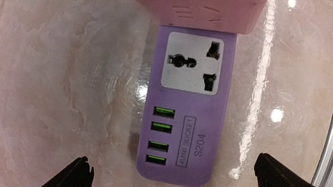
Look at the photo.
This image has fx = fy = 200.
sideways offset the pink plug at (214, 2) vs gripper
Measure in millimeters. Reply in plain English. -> The arm's lateral step to align the jaws with the pink plug at (214, 2) is 17 millimeters right.
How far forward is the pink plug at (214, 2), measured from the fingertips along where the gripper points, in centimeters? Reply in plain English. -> The axial distance from the jaws to the pink plug at (214, 2) is 1.7 centimeters.
